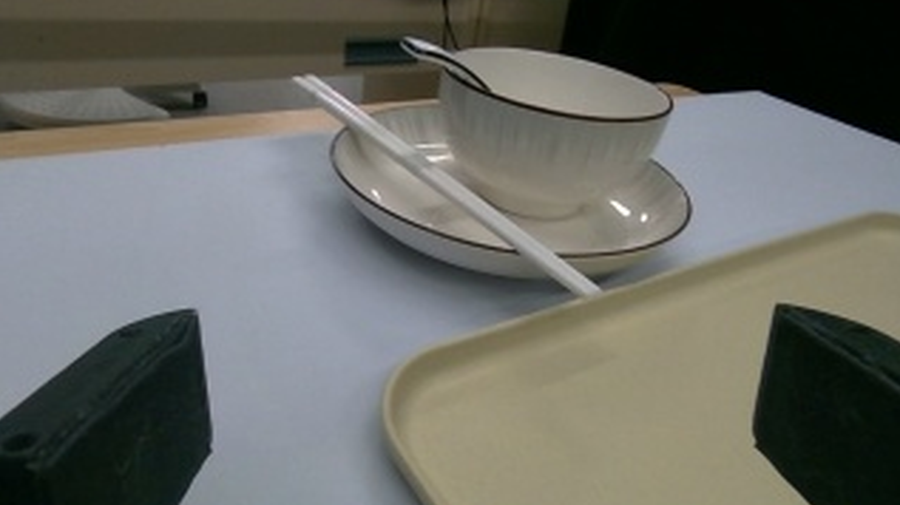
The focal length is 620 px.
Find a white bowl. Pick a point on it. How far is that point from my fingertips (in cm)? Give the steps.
Where the fingertips would meet: at (470, 339), depth: about 11.4 cm
White bowl: at (552, 134), depth: about 26.2 cm
Forward = object depth - fingertip depth = 26.2 - 11.4 = 14.8 cm
Right of the fingertips: about 4.7 cm
Down from the fingertips: about -7.7 cm
Distance = sqrt(forward^2 + right^2 + down^2) = sqrt(14.8^2 + 4.7^2 + (-7.7)^2) = 17.3 cm
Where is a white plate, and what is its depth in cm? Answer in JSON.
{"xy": [623, 225], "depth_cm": 31.7}
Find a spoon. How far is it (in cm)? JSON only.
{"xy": [424, 49], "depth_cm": 25.6}
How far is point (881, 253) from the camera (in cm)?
34.7
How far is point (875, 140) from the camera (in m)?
0.539
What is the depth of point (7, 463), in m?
0.055
